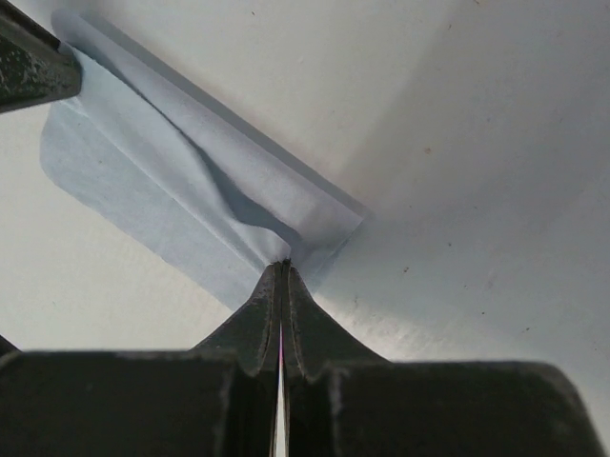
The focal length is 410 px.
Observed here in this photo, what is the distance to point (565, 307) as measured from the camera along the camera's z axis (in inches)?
5.22

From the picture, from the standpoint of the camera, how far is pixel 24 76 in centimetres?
13.0

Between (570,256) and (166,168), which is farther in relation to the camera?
(166,168)

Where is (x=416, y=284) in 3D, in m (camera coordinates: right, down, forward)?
(0.038, 0.019, 0.145)

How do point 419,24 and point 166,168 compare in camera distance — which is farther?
point 166,168

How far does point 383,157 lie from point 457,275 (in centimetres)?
4.7

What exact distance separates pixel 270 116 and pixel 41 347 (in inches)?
7.28

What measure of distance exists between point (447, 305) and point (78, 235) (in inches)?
6.38

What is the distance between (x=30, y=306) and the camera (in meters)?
0.211

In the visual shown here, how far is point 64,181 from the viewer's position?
7.07 inches

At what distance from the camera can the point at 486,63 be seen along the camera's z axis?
0.120 meters

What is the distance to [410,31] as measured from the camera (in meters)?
0.123

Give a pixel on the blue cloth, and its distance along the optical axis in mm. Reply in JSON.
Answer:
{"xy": [164, 181], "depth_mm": 162}

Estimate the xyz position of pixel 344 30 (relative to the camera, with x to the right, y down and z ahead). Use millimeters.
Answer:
(12, -62, 129)

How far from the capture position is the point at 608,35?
111 mm

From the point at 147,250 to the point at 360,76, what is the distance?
114mm

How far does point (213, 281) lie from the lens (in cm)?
16.9

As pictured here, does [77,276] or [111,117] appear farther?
[77,276]
